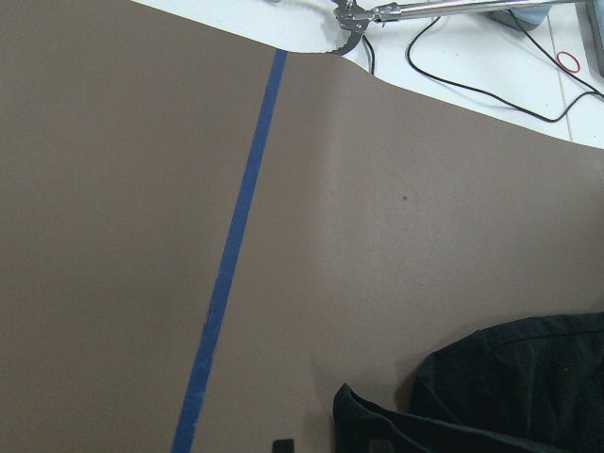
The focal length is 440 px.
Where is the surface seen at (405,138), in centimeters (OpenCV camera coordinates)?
(8.7, -7.7, 37.1)

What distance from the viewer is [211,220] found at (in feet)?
0.969

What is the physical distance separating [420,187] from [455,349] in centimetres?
12.9

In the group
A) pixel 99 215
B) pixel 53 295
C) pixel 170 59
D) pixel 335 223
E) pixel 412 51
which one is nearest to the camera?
pixel 53 295

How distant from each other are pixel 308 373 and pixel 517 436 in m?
0.139

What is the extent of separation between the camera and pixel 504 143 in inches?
15.72

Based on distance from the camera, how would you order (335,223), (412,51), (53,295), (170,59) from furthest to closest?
(412,51), (170,59), (335,223), (53,295)

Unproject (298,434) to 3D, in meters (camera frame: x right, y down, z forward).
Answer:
(-0.002, 0.118, 0.252)

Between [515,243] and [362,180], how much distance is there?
0.135 metres

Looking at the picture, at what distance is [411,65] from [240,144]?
0.347 metres

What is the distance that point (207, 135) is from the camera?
0.323 metres

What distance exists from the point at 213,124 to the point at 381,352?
203 millimetres

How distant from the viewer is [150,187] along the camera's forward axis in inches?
11.58

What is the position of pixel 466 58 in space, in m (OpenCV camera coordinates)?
(0.228, -0.236, 0.609)

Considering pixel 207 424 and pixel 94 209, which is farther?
pixel 94 209

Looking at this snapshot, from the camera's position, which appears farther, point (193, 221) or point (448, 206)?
point (448, 206)

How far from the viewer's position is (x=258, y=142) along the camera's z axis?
33.2 cm

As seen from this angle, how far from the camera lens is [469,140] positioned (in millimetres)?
390

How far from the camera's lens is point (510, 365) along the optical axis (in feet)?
0.978

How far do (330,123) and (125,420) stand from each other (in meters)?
0.254

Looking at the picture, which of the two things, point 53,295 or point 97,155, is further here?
point 97,155

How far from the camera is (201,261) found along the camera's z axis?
281 mm

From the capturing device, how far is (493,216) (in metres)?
0.359
